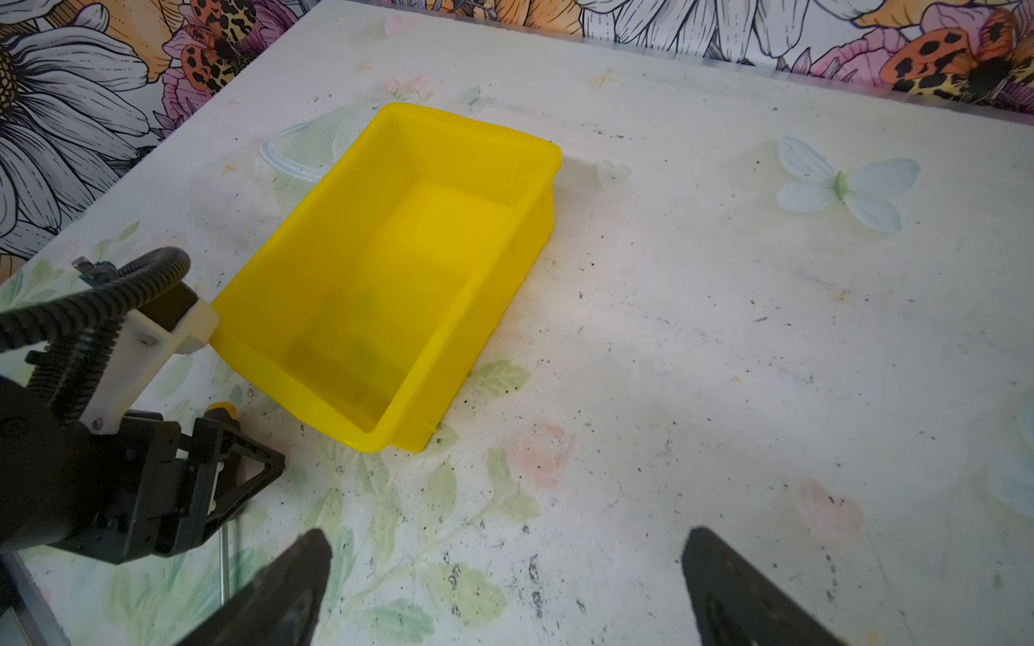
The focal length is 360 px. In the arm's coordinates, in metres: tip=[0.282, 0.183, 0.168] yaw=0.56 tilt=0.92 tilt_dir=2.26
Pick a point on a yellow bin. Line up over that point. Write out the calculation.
Yellow bin: at (392, 268)
Going straight down, the gripper lands at: (546, 532)
Error right in the image ≈ -0.135 m
Error up in the image ≈ 0.211 m
Image right, in the arm's axes = (cos(yaw), sin(yaw)) = (cos(0.56), sin(0.56)) = (0.847, 0.531)
Image up, in the arm's axes = (-sin(yaw), cos(yaw)) = (-0.531, 0.847)
Move = error right × image right + error up × image up = -0.135 × (0.847, 0.531) + 0.211 × (-0.531, 0.847) = (-0.226, 0.107) m
Target = tip + move = (0.282, 0.183) + (-0.226, 0.107) = (0.056, 0.290) m
Length of the move = √((-0.226)² + 0.107²) = 0.250 m
Lined up before the move (within 0.02 m)? 0.250 ≥ 0.02, so no
